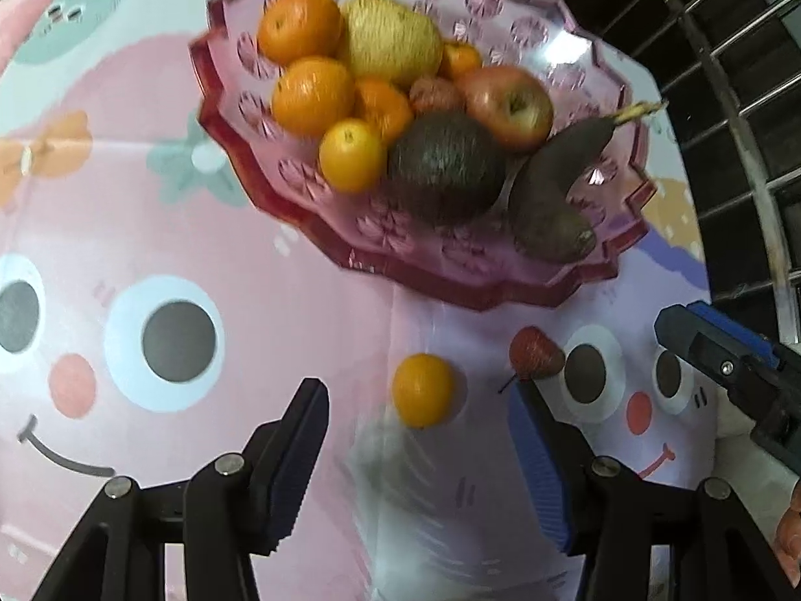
A crop window is centered on the avocado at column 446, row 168. To re-center it on the small orange at column 312, row 95, which way should it slide, right or left? Answer in JSON. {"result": "left"}
Which appears later when sweeping across the photo from left to right, the small orange at column 312, row 95 or the avocado? Answer in JSON. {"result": "the avocado"}
